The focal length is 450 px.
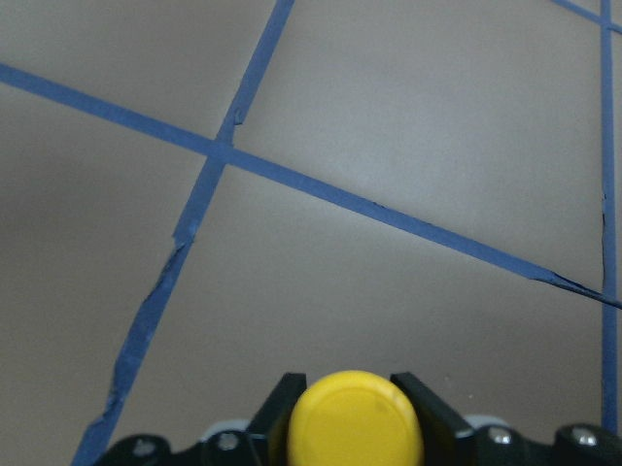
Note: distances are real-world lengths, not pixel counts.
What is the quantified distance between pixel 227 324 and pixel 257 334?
14mm

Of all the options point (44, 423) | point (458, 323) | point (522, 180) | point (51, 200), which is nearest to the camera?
point (44, 423)

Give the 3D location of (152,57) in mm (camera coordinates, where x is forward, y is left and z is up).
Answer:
(244, 87, 95)

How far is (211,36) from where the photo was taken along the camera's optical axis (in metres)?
0.26

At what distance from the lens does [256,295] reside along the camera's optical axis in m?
0.21

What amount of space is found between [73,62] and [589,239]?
0.31 meters

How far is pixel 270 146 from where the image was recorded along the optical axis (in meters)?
0.24

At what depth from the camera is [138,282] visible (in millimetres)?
200

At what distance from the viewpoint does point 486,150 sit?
28.2 cm

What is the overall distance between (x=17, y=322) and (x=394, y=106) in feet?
0.74

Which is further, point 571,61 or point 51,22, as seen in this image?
point 571,61

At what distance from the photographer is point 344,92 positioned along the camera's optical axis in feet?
0.89

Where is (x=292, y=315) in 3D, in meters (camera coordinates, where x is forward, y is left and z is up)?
(0.213, 0.010, -0.039)

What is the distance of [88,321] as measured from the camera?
19.0cm

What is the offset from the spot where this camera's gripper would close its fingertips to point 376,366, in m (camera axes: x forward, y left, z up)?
(0.055, -0.018, -0.006)

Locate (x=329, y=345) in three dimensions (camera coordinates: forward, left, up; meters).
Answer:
(0.213, -0.008, -0.053)

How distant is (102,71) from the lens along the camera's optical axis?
0.764 ft

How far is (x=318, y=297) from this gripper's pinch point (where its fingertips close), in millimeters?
66

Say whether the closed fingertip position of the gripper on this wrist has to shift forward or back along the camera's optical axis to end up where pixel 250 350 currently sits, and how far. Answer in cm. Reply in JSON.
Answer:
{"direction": "forward", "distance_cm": 4.2}

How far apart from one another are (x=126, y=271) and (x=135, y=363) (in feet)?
0.13

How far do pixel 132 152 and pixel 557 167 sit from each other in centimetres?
25.8

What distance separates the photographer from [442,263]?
0.803 feet

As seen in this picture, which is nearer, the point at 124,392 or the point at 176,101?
the point at 124,392

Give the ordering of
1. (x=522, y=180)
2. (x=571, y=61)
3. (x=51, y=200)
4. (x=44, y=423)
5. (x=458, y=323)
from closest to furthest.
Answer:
(x=44, y=423) < (x=51, y=200) < (x=458, y=323) < (x=522, y=180) < (x=571, y=61)

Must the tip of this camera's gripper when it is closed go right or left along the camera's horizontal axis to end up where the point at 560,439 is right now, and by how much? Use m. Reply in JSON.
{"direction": "right", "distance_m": 0.044}

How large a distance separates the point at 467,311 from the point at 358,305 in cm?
6.2

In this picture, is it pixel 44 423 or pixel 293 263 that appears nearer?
pixel 44 423
